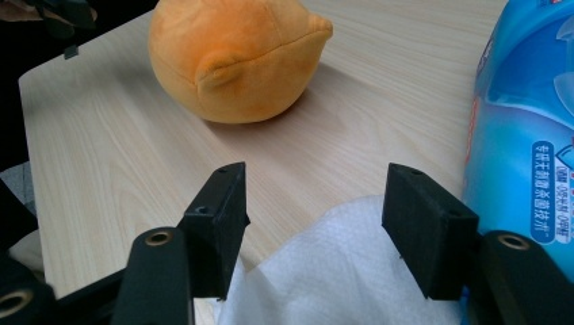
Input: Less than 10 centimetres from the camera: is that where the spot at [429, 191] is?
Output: Yep
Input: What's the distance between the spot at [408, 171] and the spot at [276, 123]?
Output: ~16.9 centimetres
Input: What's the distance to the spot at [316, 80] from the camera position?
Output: ~28.1 centimetres
